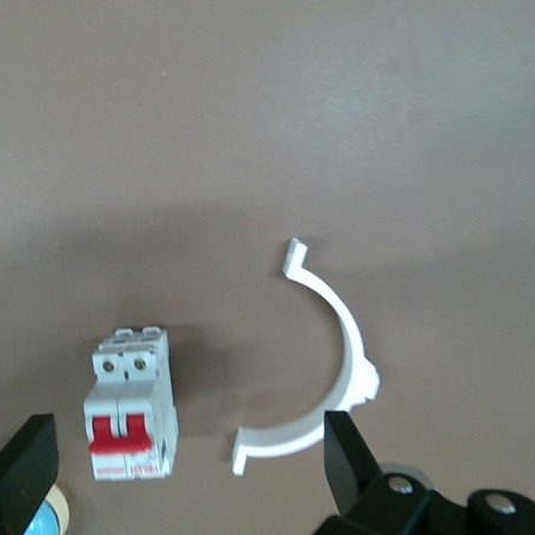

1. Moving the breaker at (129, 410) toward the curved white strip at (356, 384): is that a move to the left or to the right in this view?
Right.
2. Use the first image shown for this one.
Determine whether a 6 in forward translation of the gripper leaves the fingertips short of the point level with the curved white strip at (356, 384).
No.
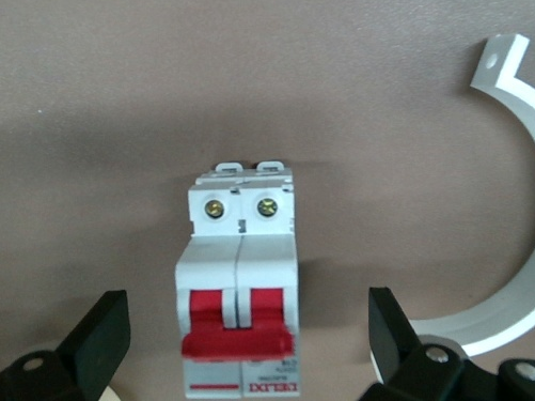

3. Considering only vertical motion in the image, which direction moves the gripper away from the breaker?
Down.
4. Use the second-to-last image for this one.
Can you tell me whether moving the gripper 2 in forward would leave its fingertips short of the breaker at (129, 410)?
Yes.
